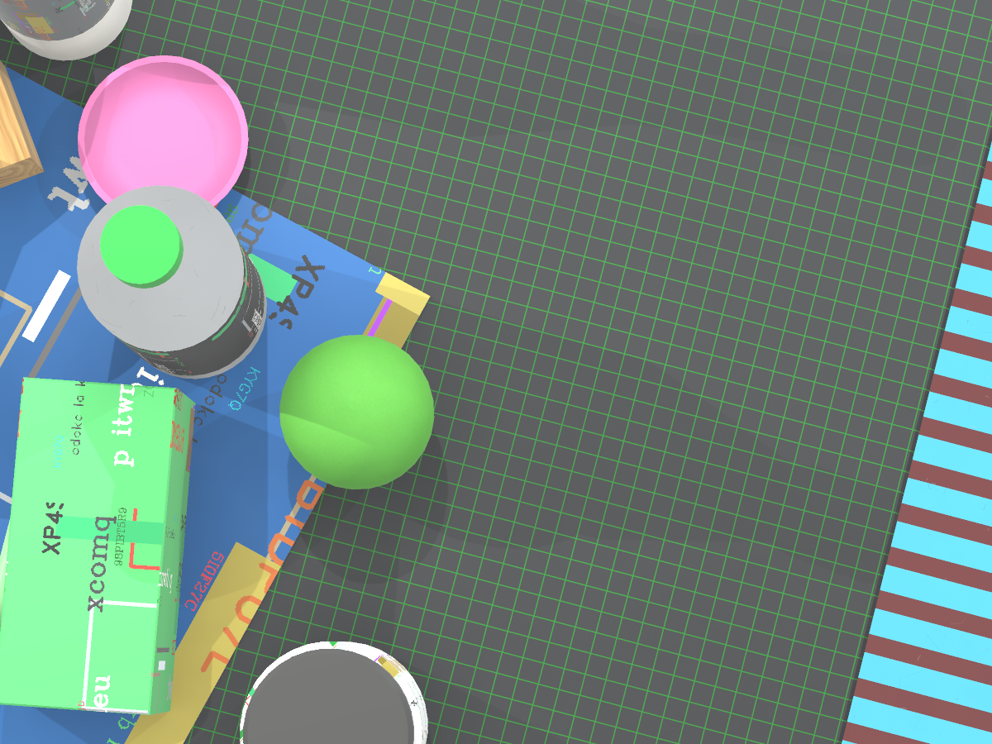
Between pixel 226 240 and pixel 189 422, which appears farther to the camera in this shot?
pixel 189 422

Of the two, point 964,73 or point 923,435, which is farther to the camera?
point 923,435

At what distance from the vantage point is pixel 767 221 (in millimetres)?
1201

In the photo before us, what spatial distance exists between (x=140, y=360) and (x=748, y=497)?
0.277 meters

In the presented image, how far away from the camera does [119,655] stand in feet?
3.637

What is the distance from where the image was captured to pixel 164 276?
101.3 centimetres

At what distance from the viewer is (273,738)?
1057 mm

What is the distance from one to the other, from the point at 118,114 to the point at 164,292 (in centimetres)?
18.9

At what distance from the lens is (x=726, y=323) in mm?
1197

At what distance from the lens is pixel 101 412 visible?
1.119m

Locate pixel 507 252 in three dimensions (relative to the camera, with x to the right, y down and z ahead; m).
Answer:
(0.005, -0.053, 1.200)

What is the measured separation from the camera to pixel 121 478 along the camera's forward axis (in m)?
1.116

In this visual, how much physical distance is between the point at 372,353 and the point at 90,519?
0.137 meters

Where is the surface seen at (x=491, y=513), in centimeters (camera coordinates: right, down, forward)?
(-0.2, 6.3, 118.8)

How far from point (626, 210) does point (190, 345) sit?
8.93 inches

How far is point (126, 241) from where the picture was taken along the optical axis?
1.012 m

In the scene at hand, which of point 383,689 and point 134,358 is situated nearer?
point 383,689

